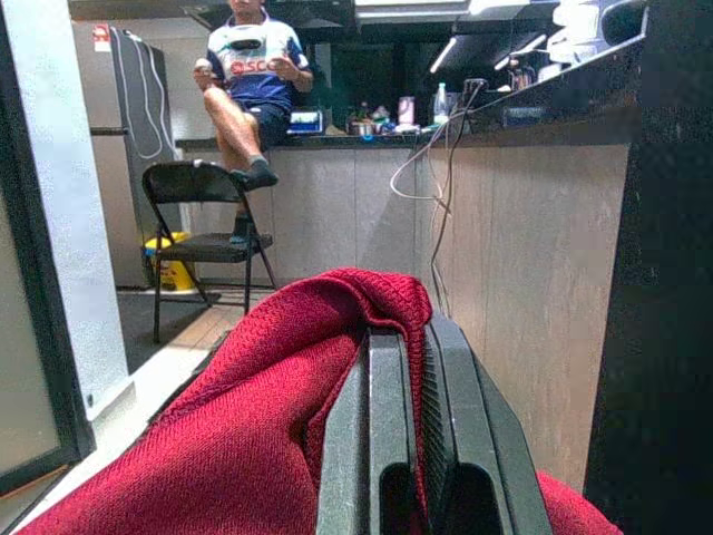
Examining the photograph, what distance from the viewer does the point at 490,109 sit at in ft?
2.48

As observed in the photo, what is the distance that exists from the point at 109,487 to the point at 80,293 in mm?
1247

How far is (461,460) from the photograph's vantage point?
0.07 metres

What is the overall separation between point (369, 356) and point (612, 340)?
1.103ft

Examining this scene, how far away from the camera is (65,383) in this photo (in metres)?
1.09

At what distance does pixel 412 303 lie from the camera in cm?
9.2

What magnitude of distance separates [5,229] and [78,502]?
1148 mm

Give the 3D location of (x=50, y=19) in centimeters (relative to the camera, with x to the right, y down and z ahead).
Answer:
(-71.2, -56.1, 104.9)

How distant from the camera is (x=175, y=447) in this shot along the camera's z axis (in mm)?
82

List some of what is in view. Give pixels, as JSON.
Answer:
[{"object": "person", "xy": [250, 95]}]

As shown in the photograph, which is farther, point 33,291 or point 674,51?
point 33,291

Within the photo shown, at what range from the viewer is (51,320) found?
1054mm

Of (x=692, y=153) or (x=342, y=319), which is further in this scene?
(x=692, y=153)

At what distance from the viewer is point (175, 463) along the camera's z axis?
8.0 cm

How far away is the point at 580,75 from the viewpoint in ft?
1.32

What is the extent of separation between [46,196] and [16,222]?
3.33 inches

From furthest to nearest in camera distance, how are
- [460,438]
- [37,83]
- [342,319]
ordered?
[37,83]
[342,319]
[460,438]

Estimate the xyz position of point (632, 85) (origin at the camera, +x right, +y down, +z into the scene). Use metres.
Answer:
(0.194, -0.125, 0.319)
